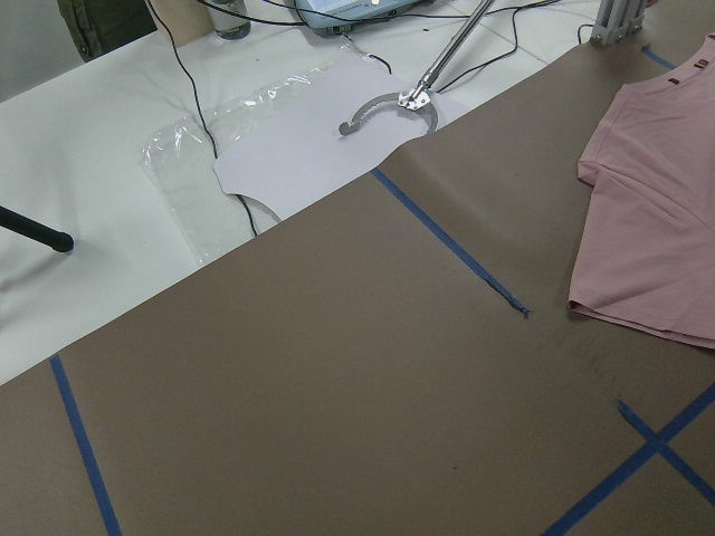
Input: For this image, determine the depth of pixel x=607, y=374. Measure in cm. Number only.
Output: 45.4
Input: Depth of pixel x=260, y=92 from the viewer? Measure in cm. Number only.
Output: 89.4
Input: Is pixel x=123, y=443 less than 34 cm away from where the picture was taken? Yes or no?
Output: no
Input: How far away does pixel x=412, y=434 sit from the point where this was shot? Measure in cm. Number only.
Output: 44.5
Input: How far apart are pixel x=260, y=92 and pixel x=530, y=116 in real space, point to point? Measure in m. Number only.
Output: 0.471
